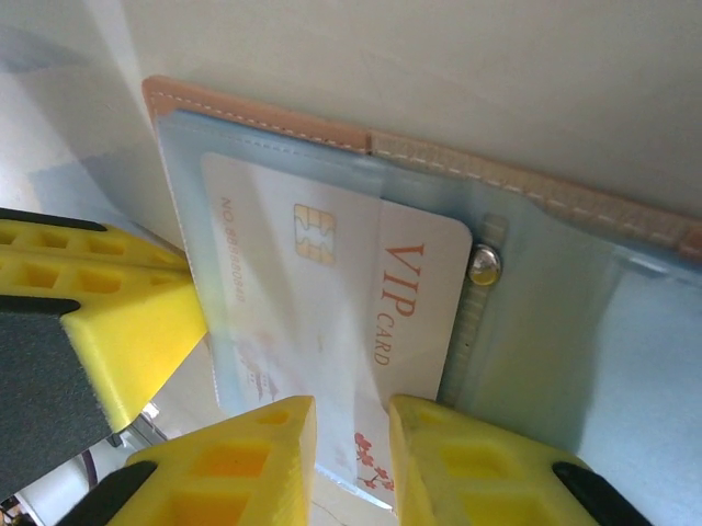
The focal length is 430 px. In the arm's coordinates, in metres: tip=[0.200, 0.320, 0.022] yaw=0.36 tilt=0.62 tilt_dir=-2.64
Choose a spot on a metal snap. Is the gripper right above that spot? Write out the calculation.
Metal snap: pixel (483, 263)
Spot straight below the gripper: (365, 405)
Error right in the picture ≈ 0.019 m
Error up in the picture ≈ 0.044 m
Picture right, in the arm's axes = (cos(yaw), sin(yaw)) = (cos(0.36), sin(0.36)) = (0.936, 0.352)
Picture up, in the arm's axes = (-sin(yaw), cos(yaw)) = (-0.352, 0.936)
Move = error right × picture right + error up × picture up = 0.019 × (0.936, 0.352) + 0.044 × (-0.352, 0.936) = (0.002, 0.048) m
New position = tip + move = (0.200, 0.320) + (0.002, 0.048) = (0.202, 0.368) m
Length of the move = √(0.002² + 0.048²) = 0.048 m
Lined up (within 0.02 m)? 0.048 ≥ 0.02, so no
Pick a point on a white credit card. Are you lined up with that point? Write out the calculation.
White credit card: pixel (329, 307)
Spot straight below the gripper: (365, 405)
Error right in the picture ≈ -0.009 m
Error up in the picture ≈ 0.024 m
Picture right, in the arm's axes = (cos(yaw), sin(yaw)) = (cos(0.36), sin(0.36)) = (0.936, 0.352)
Picture up, in the arm's axes = (-sin(yaw), cos(yaw)) = (-0.352, 0.936)
Move = error right × picture right + error up × picture up = -0.009 × (0.936, 0.352) + 0.024 × (-0.352, 0.936) = (-0.017, 0.019) m
New position = tip + move = (0.200, 0.320) + (-0.017, 0.019) = (0.183, 0.339) m
Length of the move = √((-0.017)² + 0.019²) = 0.025 m
Lined up (within 0.02 m)? 0.025 ≥ 0.02, so no
